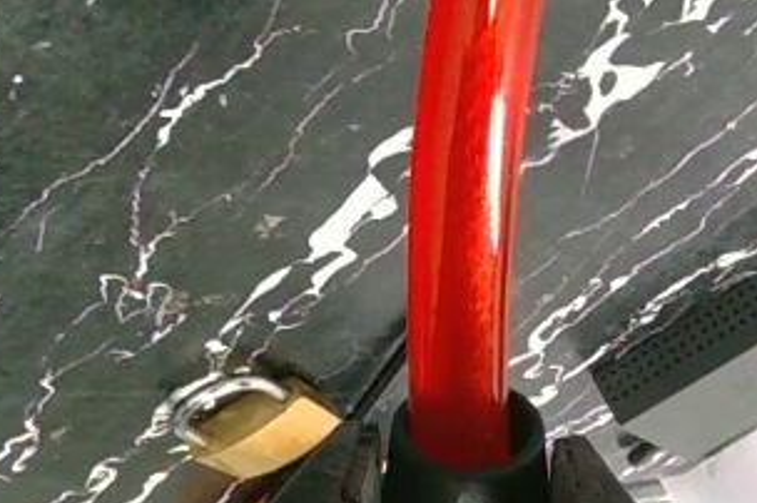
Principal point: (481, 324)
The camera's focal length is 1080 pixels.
Question: Provide the 3D position vector of the brass padlock in the camera's frame, axes x right, y down, z forward, in cm.
Answer: (-6.4, 2.8, 30.5)

